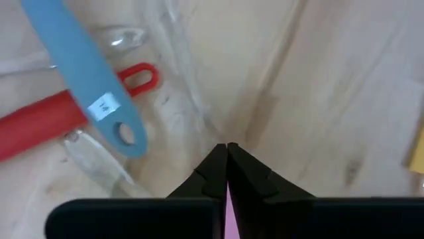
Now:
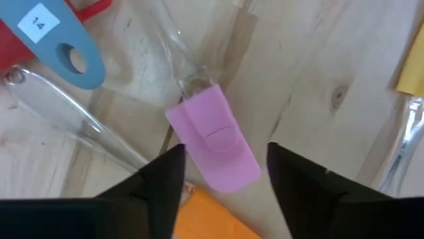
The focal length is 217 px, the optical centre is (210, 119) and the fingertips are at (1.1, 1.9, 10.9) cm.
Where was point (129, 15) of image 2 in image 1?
[168, 92]
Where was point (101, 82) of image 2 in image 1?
[144, 152]
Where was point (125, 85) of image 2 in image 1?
[159, 149]
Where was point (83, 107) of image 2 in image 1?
[120, 165]
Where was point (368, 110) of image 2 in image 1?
[383, 185]
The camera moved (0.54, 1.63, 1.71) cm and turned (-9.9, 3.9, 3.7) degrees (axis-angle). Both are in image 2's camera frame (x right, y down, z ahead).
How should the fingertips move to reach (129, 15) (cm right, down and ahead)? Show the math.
In image 1: (168, 92)
Lens distortion: small
Without the rotation = (168, 92) rotated by (9.9, -3.9, -3.7) degrees = (148, 55)
Shift in y = 55 - 15 = 40 px
Pixels from centre = 55 - 119 = -64 px
Depth = (focal length × move down - pixels from centre × move ahead) / shift = (217 × 1.63 - (-64) × 1.71) / 40 = (353.71 - (-109.44)) / 40 = 463.15 / 40 = 11.6 cm
Right of the camera = (x - centre x) × depth / focal length = (129 - 210) × 11.6 / 217 = -4.3 cm
Down from the camera = (y - centre y) × depth / focal length = (15 - 119) × 11.6 / 217 = -5.6 cm
Offset = (right, down, depth) - fingertips = (-4.3, -5.6, 11.6) - (1.1, 1.9, 10.9) = (-5.4, -7.5, 0.7) cm
If I closed now, would that point be between the fingertips? no
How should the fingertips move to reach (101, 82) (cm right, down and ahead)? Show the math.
In image 1: (144, 152)
Lens distortion: small
Without the rotation = (144, 152) rotated by (9.9, -3.9, -3.7) degrees = (130, 119)
Shift in y = 119 - 82 = 37 px
Pixels from centre = 119 - 119 = 0 px
Depth = (focal length × move down - pixels from centre × move ahead) / shift = (217 × 1.63 - 0 × 1.71) / 37 = (353.71 - 0) / 37 = 353.71 / 37 = 9.6 cm
Right of the camera = (x - centre x) × depth / focal length = (101 - 210) × 9.6 / 217 = -4.8 cm
Down from the camera = (y - centre y) × depth / focal length = (82 - 119) × 9.6 / 217 = -1.6 cm
Offset = (right, down, depth) - fingertips = (-4.8, -1.6, 9.6) - (1.1, 1.9, 10.9) = (-5.9, -3.5, -1.3) cm
If I closed now, would that point be between the fingertips? no
